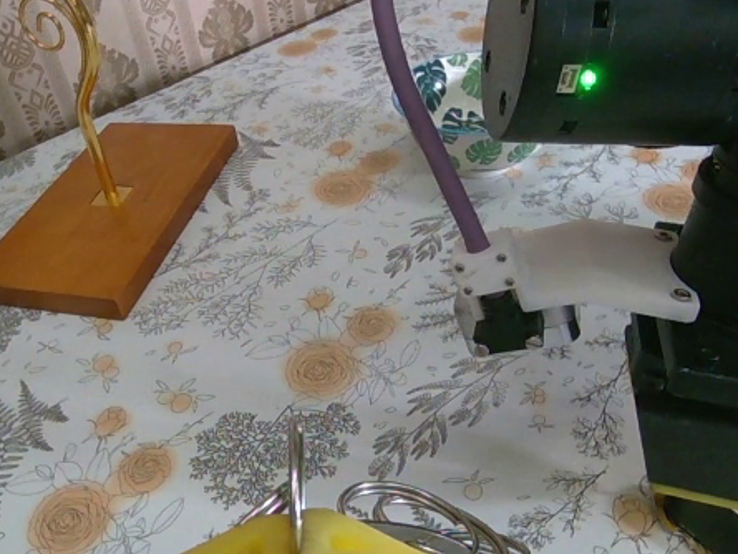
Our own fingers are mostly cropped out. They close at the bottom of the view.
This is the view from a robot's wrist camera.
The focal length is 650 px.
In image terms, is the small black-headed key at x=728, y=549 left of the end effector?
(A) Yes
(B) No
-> (B) No
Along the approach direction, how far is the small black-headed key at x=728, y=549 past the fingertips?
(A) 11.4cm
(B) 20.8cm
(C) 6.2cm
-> (A) 11.4cm
